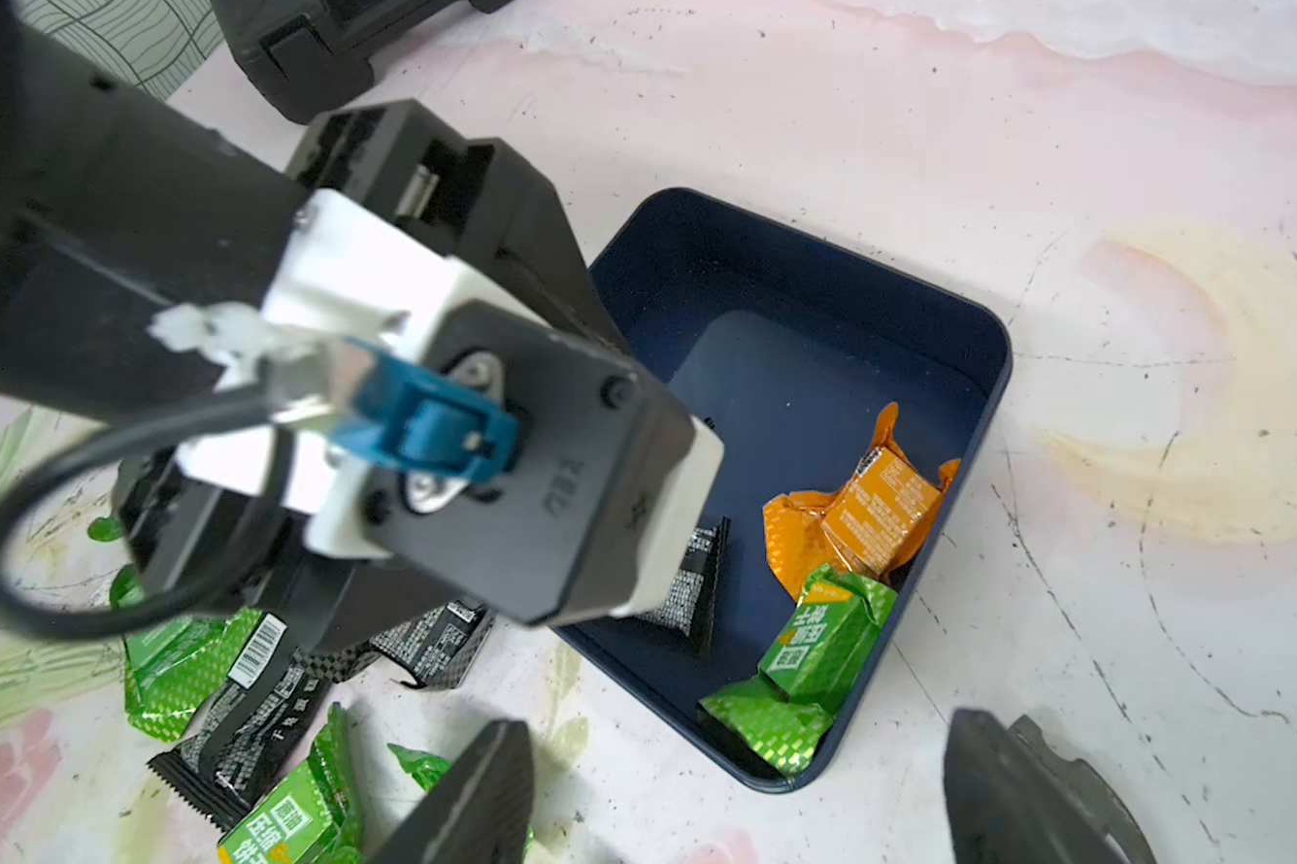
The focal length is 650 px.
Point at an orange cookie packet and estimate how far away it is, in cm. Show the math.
Location: (866, 525)
Edge pixels: (779, 579), (915, 468)
Apparent size = sqrt((915 - 779)^2 + (579 - 468)^2) = 176 px
Real size: about 7.1 cm
Depth = focal length * real size / apparent size = 650 * 7.1 / 176 = 26.2 cm
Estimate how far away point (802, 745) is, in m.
0.207
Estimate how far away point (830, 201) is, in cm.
37.5
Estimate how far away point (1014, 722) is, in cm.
24.2
